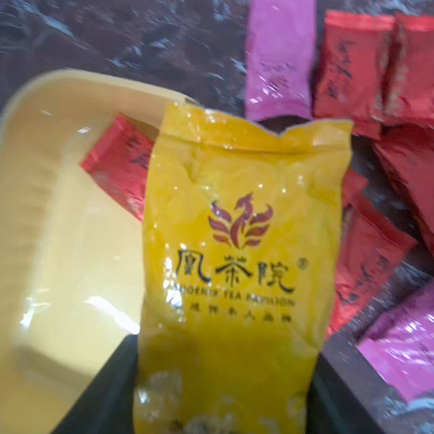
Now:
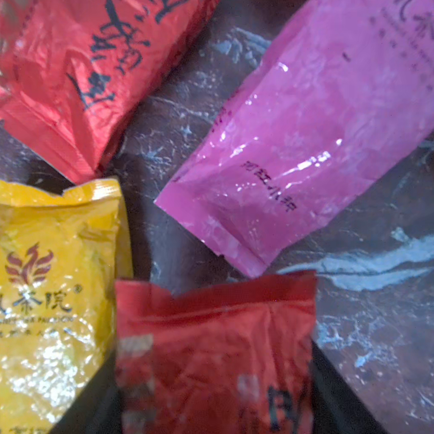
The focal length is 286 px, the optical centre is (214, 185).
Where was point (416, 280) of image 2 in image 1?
out of view
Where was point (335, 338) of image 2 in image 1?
out of view
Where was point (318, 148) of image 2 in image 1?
out of view
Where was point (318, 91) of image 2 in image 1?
out of view
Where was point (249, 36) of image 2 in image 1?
[409, 267]
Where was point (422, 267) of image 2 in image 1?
out of view
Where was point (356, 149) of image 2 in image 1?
out of view
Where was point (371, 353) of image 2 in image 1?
out of view
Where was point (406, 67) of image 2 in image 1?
out of view
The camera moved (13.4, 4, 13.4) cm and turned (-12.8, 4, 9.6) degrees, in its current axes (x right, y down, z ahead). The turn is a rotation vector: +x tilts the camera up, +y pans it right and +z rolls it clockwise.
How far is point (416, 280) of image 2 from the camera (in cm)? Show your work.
In image 1: out of view, so can't triangulate
Depth by eye ≈ 13.3 cm
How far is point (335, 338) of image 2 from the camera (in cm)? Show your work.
In image 1: out of view, so can't triangulate
Depth by eye ≈ 13.5 cm
